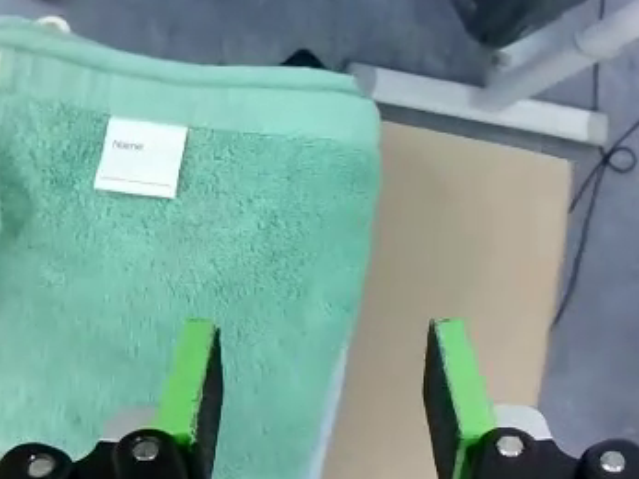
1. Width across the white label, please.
1.3 inches.
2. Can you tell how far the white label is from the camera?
10.1 inches.
